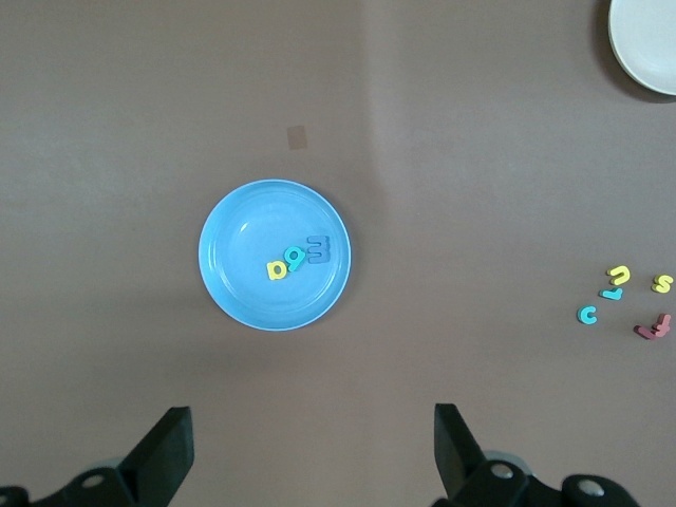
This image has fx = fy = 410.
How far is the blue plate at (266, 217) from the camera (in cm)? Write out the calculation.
Real size: about 19.7 cm
Edges: (199, 255), (350, 255)
Size in pixels = 350 - 199 = 151 px
Depth = focal length * real size / size in pixels = 410 * 19.7 / 151 = 53.5 cm
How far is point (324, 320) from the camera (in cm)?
56.4
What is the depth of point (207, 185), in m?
0.546
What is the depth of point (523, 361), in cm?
56.8
